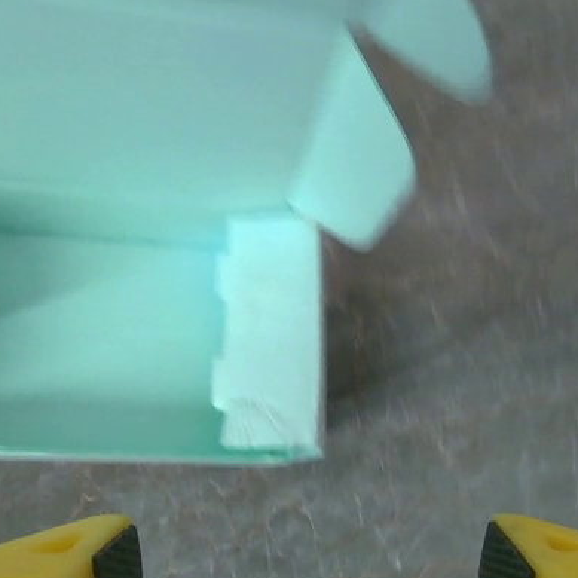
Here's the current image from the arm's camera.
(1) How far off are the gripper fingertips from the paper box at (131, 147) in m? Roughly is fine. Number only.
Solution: 0.16
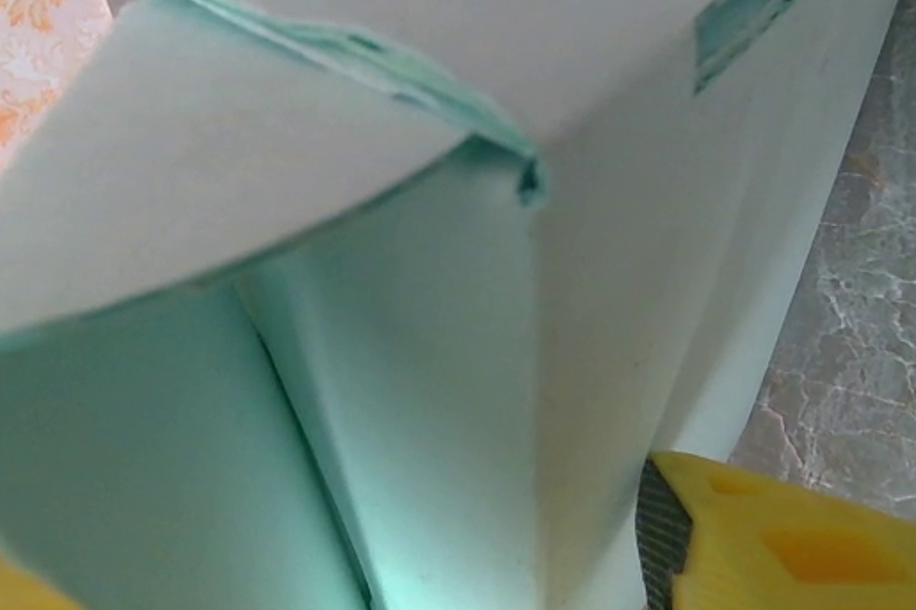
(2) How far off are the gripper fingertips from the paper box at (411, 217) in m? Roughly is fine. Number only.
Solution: 0.06
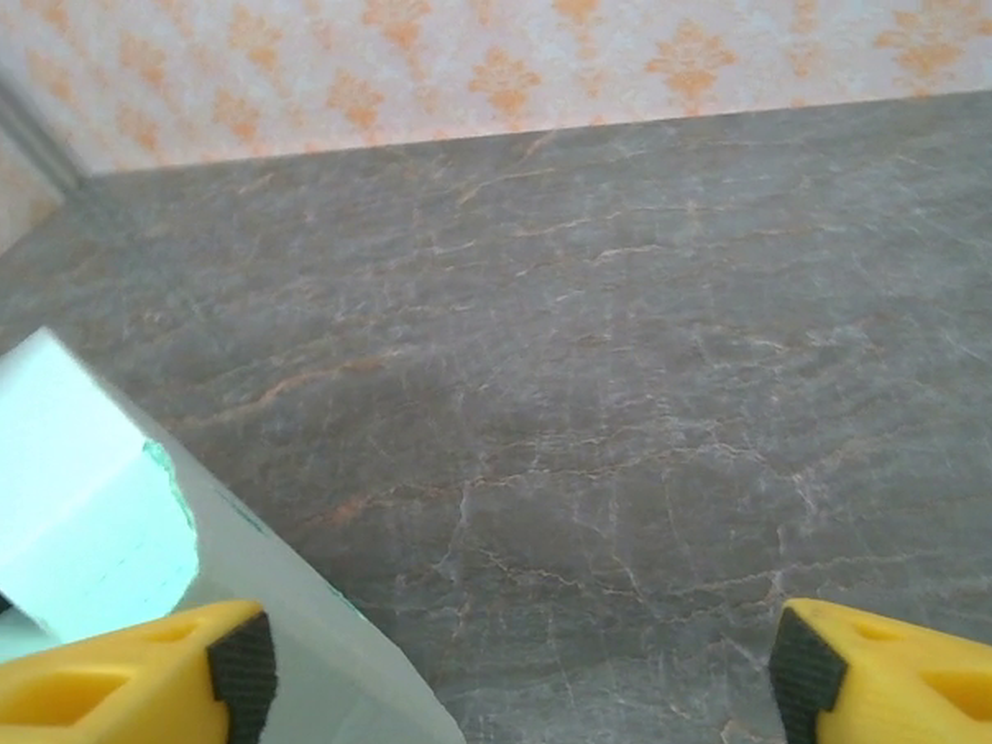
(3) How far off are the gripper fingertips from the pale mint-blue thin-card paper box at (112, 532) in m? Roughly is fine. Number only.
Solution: 0.09
